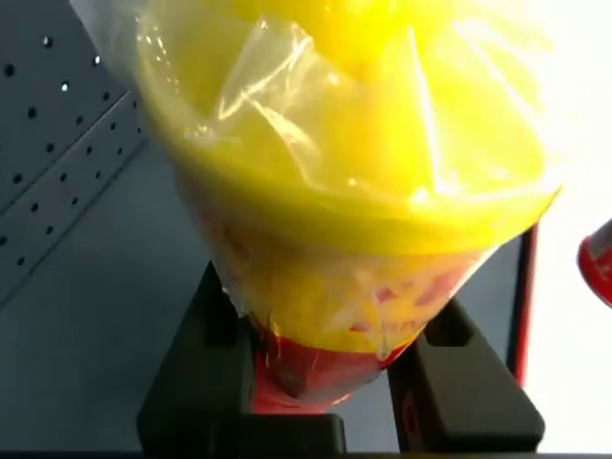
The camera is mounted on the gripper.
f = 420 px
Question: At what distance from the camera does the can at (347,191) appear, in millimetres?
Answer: That's 48 millimetres.

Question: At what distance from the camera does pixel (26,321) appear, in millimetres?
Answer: That's 234 millimetres.

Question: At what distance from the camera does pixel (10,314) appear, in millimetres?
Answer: That's 236 millimetres.

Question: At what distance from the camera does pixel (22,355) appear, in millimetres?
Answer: That's 224 millimetres.

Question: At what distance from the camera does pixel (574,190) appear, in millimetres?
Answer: That's 361 millimetres.

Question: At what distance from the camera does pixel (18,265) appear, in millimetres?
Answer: That's 239 millimetres.

